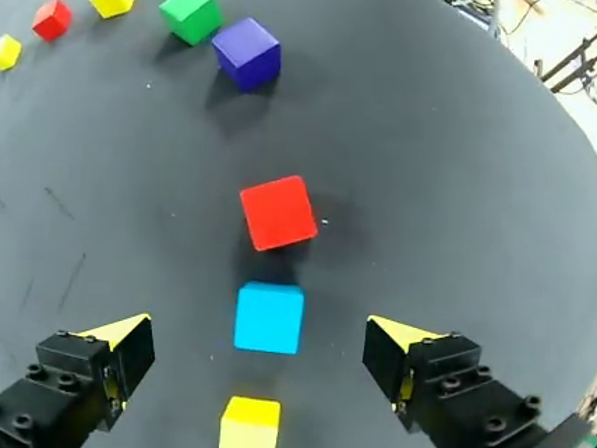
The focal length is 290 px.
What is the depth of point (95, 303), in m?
0.172
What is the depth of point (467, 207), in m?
0.152
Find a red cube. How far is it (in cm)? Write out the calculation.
Pixel: (281, 214)
Edge pixels: (247, 222), (310, 204)
Size in the image = sqrt((310 - 247)^2 + (222 - 204)^2) = 66 px
Real size: about 3.0 cm
Depth = focal length * real size / size in the image = 290 * 3.0 / 66 = 13.2 cm
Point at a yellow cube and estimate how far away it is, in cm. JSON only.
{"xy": [250, 430], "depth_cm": 12.3}
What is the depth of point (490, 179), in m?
0.151
